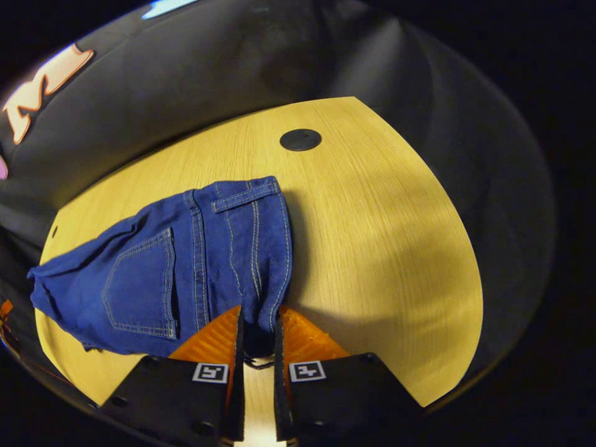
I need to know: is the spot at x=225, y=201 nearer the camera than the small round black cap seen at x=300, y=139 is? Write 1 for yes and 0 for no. 1
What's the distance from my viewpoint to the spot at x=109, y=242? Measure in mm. 169 millimeters
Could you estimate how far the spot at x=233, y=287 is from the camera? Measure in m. 0.138 meters
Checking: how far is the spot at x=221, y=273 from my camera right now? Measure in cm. 14.6 centimeters
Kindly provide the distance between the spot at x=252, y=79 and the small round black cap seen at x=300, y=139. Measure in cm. 16.1 centimeters
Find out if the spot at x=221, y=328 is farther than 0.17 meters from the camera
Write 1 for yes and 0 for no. 0
